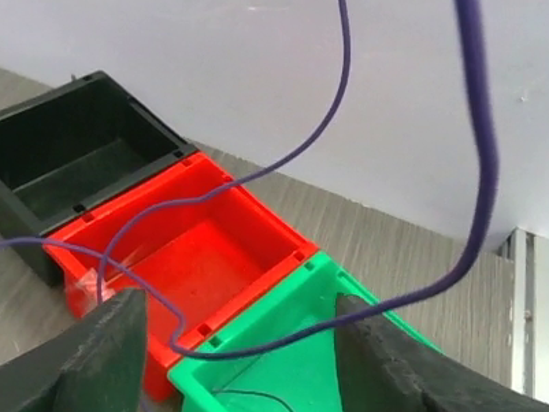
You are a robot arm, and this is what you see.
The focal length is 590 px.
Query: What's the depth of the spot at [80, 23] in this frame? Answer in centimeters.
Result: The spot at [80, 23] sits about 56.9 centimeters away.
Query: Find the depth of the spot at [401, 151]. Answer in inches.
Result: It's roughly 22.1 inches from the lens.
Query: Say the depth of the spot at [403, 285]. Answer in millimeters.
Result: About 512 millimeters.
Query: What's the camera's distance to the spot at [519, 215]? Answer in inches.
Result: It's about 22.7 inches away.
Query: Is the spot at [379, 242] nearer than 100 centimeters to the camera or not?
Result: yes
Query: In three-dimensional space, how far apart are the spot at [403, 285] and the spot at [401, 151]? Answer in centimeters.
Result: It comes to 12.9 centimeters.
